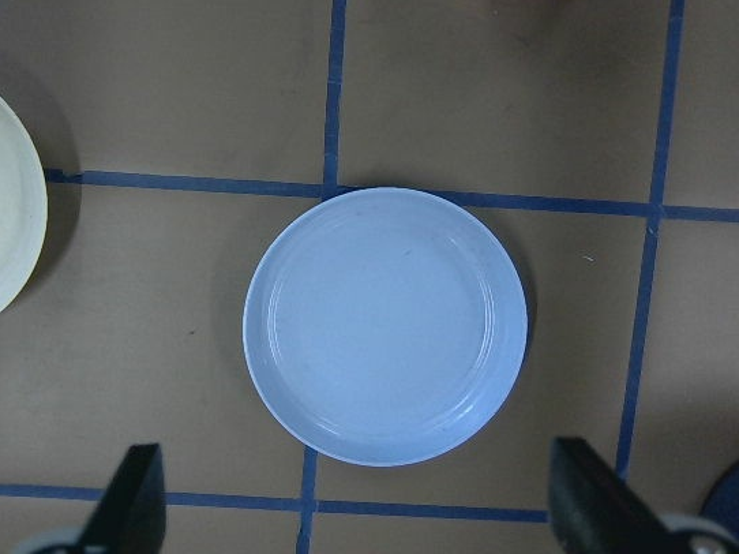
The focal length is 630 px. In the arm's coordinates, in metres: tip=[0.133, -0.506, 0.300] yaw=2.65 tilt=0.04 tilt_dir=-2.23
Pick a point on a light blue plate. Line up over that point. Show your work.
Light blue plate: pixel (386, 318)
Going straight down, the gripper lands at: (321, 285)
Gap right in the picture ≈ 0.048 m
Gap up in the picture ≈ -0.026 m
Picture right, in the arm's axes = (cos(yaw), sin(yaw)) = (cos(2.65), sin(2.65)) = (-0.882, 0.472)
Picture up, in the arm's axes = (-sin(yaw), cos(yaw)) = (-0.472, -0.882)
Move = gap right × picture right + gap up × picture up = 0.048 × (-0.882, 0.472) + (-0.026) × (-0.472, -0.882) = (-0.030, 0.046) m
New position = tip + move = (0.133, -0.506) + (-0.030, 0.046) = (0.103, -0.460) m
Distance to move = √((-0.030)² + 0.046²) = 0.055 m
Lined up before moving (within 0.02 m)? 0.055 ≥ 0.02, so no
